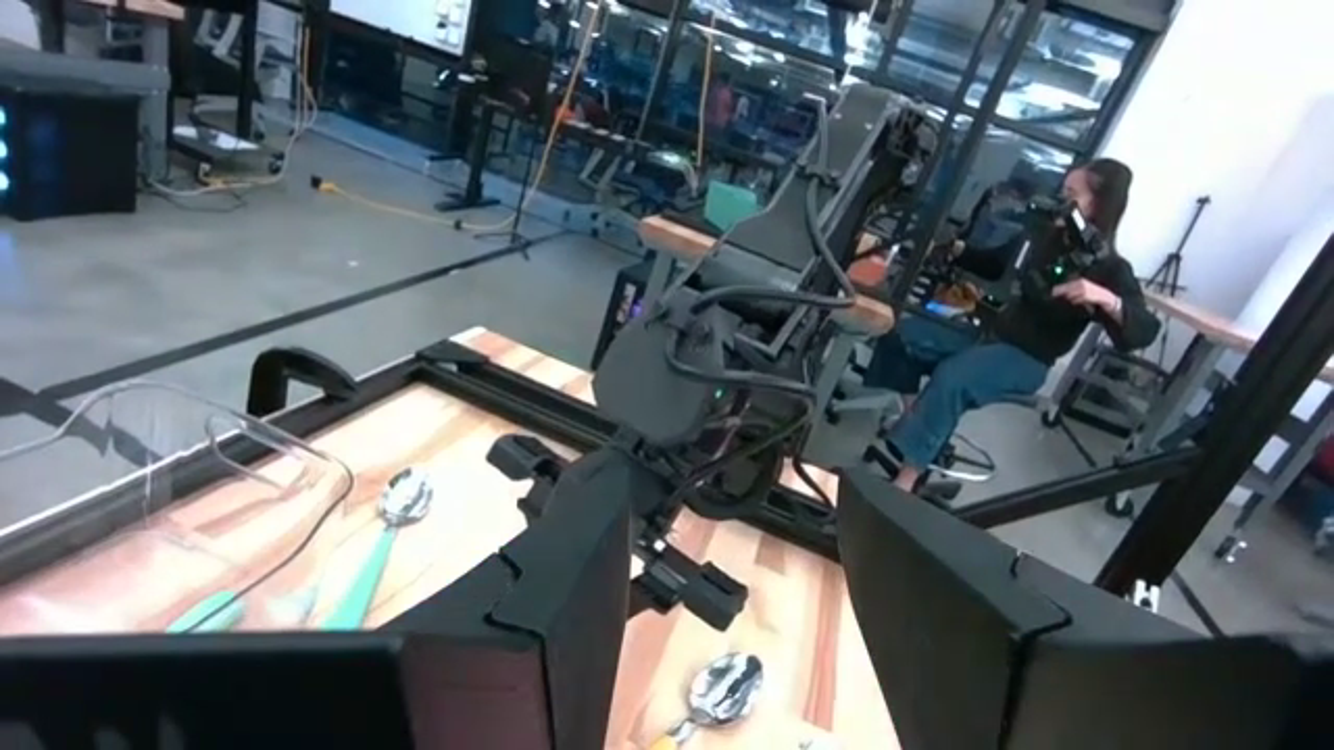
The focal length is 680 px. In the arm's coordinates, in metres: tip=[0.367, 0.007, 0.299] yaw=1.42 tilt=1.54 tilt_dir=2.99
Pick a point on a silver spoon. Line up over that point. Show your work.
Silver spoon: pixel (724, 686)
Going straight down, the gripper lands: below the picture
Error right in the picture ≈ 0.122 m
Error up in the picture ≈ 0.261 m
Picture right, in the arm's axes = (cos(yaw), sin(yaw)) = (cos(1.42), sin(1.42)) = (0.150, 0.989)
Picture up, in the arm's axes = (-sin(yaw), cos(yaw)) = (-0.989, 0.150)
Move = error right * picture right + error up * picture up = 0.122 * (0.150, 0.989) + 0.261 * (-0.989, 0.150) = (-0.240, 0.160) m
Goal = tip + move = (0.367, 0.007) + (-0.240, 0.160) = (0.127, 0.167) m
Length of the move = sqrt((-0.240)^2 + 0.160^2) = 0.288 m
Lined up before moving (within 0.02 m)? 0.288 >= 0.02, so no
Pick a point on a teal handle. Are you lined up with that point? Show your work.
Teal handle: pixel (355, 607)
Going straight down, the gripper lands: below the picture
Error right in the picture ≈ -0.129 m
Error up in the picture ≈ 0.255 m
Picture right, in the arm's axes = (cos(yaw), sin(yaw)) = (cos(1.42), sin(1.42)) = (0.150, 0.989)
Picture up, in the arm's axes = (-sin(yaw), cos(yaw)) = (-0.989, 0.150)
Move = error right * picture right + error up * picture up = -0.129 * (0.150, 0.989) + 0.255 * (-0.989, 0.150) = (-0.272, -0.089) m
Goal = tip + move = (0.367, 0.007) + (-0.272, -0.089) = (0.095, -0.082) m
Length of the move = sqrt((-0.272)^2 + (-0.089)^2) = 0.286 m
Lined up (within 0.02 m)? 0.286 >= 0.02, so no
